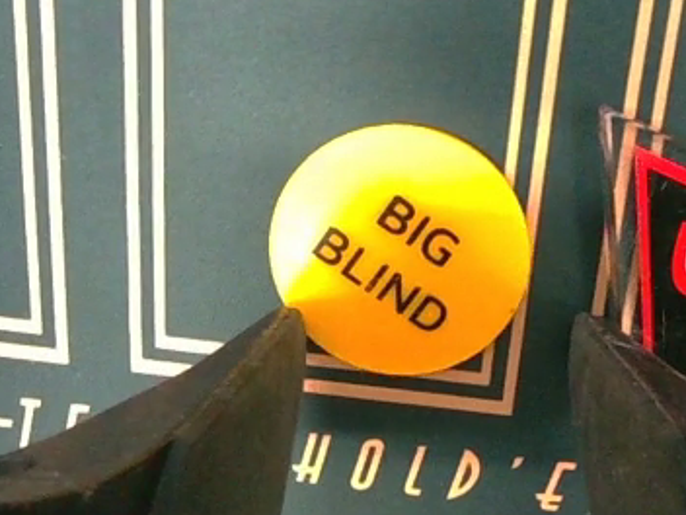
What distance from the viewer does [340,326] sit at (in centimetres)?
14.5

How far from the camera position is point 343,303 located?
143 millimetres

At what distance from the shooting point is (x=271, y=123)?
144mm

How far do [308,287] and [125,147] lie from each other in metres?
0.044

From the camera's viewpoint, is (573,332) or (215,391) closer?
(215,391)

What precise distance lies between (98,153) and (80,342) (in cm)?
4.0

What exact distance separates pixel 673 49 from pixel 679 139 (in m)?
0.016

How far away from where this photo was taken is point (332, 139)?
143 mm

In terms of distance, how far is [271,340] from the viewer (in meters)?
0.128

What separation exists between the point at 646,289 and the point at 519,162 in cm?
3.3

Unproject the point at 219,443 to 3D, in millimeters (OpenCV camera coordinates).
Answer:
(-15, 23, 99)

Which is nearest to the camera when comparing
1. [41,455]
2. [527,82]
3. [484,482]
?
[41,455]

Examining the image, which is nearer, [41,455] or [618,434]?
[41,455]

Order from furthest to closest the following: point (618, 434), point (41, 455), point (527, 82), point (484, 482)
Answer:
point (484, 482) > point (527, 82) > point (618, 434) > point (41, 455)

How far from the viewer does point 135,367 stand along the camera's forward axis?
0.166 metres

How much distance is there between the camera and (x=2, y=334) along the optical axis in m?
0.169

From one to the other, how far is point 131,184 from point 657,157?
98 mm

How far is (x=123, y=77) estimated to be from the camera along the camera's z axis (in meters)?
0.147

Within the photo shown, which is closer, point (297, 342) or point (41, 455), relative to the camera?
point (41, 455)

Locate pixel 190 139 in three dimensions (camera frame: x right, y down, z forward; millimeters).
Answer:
(-28, -22, 148)

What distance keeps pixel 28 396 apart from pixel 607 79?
134 mm

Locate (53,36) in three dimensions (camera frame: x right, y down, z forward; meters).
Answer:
(-0.052, -0.041, 0.147)

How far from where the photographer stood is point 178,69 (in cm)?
14.5
